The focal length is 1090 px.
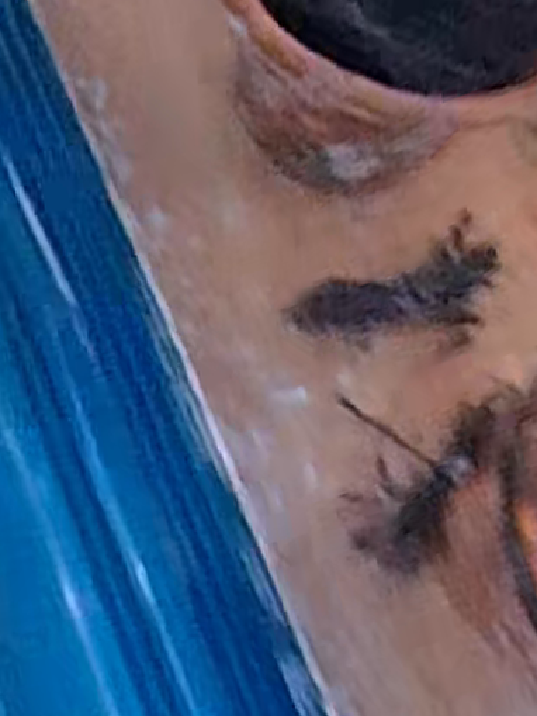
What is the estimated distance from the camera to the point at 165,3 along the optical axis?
2.575 feet

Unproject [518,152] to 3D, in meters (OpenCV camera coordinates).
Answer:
(0.175, -0.143, 0.819)

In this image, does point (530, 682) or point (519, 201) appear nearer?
point (530, 682)

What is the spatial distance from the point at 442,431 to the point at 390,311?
92mm

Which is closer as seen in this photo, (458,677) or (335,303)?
(458,677)

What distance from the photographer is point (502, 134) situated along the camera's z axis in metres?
0.81

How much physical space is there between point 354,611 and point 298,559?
4.7 cm

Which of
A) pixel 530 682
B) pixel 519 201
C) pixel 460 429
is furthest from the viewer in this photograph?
pixel 519 201

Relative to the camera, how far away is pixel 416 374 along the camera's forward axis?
73.7 cm

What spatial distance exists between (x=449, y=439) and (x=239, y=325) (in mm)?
156

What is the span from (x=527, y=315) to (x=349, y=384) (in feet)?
0.49

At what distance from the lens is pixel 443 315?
0.76 metres

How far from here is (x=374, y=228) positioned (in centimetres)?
77.2

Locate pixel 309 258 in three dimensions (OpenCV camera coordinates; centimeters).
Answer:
(2.7, -6.6, 75.7)

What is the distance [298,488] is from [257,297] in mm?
136

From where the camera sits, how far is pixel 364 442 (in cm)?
71.3

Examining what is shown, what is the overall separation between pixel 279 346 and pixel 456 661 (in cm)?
23.3

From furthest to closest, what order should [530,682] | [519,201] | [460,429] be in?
[519,201] → [460,429] → [530,682]

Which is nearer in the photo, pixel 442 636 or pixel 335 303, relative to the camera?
pixel 442 636

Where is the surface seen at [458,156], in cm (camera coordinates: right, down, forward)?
(12.9, -13.6, 78.9)

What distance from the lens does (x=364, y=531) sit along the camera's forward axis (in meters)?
0.69

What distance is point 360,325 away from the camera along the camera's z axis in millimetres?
751

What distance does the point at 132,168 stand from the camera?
2.564 feet
